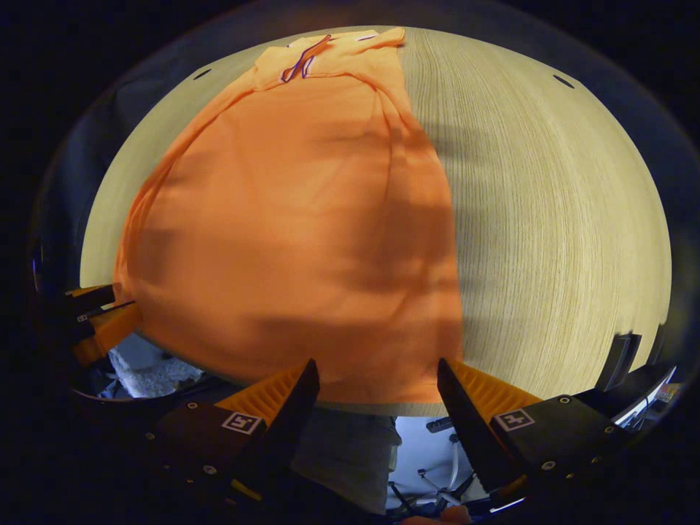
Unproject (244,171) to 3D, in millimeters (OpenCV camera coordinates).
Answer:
(-91, -87, 171)

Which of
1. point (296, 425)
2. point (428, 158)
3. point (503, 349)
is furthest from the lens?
point (428, 158)

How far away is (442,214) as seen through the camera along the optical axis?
5.95 inches

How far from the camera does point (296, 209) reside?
16.1 cm

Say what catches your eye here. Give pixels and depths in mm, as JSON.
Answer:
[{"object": "shirt", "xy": [297, 218], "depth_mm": 160}]

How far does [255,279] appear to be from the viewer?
157mm

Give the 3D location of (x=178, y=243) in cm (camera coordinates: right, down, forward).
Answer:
(-15.5, -2.1, 16.8)

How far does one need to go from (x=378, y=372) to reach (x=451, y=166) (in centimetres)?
18.1

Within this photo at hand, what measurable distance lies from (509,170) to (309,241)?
6.92 inches

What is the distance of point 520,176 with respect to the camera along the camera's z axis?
0.148 metres

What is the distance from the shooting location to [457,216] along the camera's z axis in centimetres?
15.3

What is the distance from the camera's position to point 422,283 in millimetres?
146

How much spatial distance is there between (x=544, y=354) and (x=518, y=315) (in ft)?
0.170

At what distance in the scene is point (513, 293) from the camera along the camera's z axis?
0.138 m

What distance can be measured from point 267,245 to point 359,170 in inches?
3.55

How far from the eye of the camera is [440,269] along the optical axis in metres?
0.147

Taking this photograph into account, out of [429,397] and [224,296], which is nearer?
[429,397]

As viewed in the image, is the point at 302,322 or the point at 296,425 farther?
the point at 302,322
